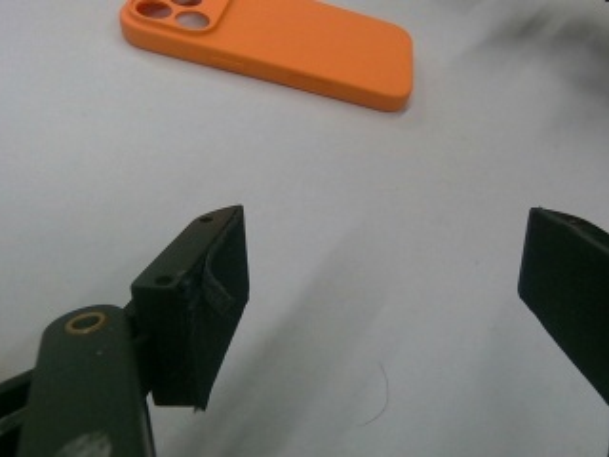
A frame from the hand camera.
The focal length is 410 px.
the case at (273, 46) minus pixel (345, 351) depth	75 millimeters
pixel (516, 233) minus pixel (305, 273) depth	29 millimeters
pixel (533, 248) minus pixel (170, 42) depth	-115 millimeters
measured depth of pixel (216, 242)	82 millimeters
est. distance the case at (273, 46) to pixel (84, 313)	183 millimeters
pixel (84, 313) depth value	71 millimeters
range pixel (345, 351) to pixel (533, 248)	74 millimeters
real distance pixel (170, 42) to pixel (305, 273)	137 millimeters
